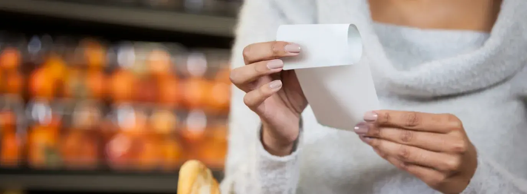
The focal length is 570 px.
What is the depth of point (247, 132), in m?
0.88
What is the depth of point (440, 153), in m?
0.72
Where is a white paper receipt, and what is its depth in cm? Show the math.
Position in the image: (332, 72)
Edge pixels: (306, 25), (358, 122)
Apparent span = √((358 - 306)² + (122 - 25)²) = 110 px
Actual span ≈ 13.5 cm
Distance from the camera = focal length · actual span / apparent span = 570 · 13.5 / 110 = 70.0 cm
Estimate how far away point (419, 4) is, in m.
0.83
